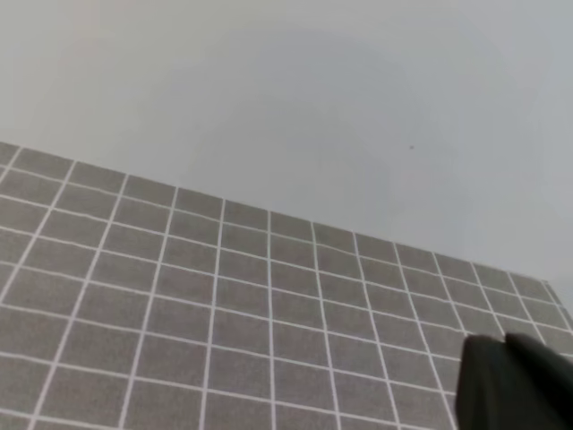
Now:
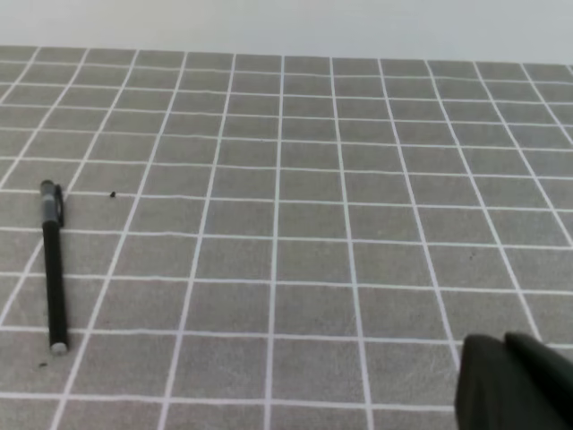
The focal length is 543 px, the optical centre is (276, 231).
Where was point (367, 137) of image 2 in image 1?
[287, 314]
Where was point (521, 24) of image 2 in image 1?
[445, 223]
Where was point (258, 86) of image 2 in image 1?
[192, 230]
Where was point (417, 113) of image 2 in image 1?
[339, 293]
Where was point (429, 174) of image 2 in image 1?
[339, 371]
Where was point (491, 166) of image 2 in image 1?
[396, 371]
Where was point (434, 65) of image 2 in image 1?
[362, 242]
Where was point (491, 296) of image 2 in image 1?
out of view
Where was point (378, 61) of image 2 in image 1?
[312, 225]
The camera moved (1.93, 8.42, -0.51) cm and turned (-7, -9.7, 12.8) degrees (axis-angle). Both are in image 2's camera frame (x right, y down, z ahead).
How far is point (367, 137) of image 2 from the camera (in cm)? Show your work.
Match in image 1: (287, 314)
Lens distortion: small
Corrected for the turn = (287, 314) rotated by (7, 9.7, -12.8) degrees = (390, 234)
Disparity in y = 234 - 137 = 97 px
Pixels from centre = 234 - 231 = 3 px
Depth = (focal length × move down - pixels from centre × move ahead) / disparity = (543 × 8.42 - 3 × (-0.51)) / 97 = (4572.06 - (-1.53)) / 97 = 4573.59 / 97 = 47.2 cm
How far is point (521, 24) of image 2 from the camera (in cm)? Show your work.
Match in image 1: (445, 223)
Lens distortion: small
Corrected for the turn = (445, 223) rotated by (7, 9.7, -12.8) degrees = (541, 102)
Disparity in y = 102 - 24 = 78 px
Pixels from centre = 102 - 231 = -129 px
Depth = (focal length × move down - pixels from centre × move ahead) / disparity = (543 × 8.42 - (-129) × (-0.51)) / 78 = (4572.06 - 65.79) / 78 = 4506.27 / 78 = 57.8 cm
